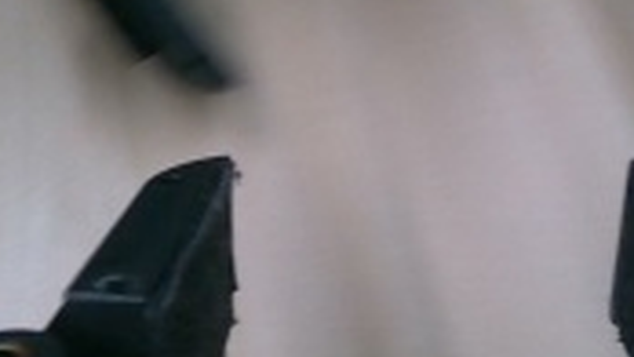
What is the distance between the camera and the point at 515,136?
a. 33.5 cm b. 18.6 cm c. 10.3 cm
b

What is the distance between the camera and the point at 216,12?
a. 20.7 cm b. 35.1 cm
a

What is the distance between the camera and the point at 136,322?
a. 13.2 cm b. 6.9 cm c. 25.2 cm
b

What is the distance between the camera and the point at 34,311?
a. 17.3 cm b. 8.4 cm
a

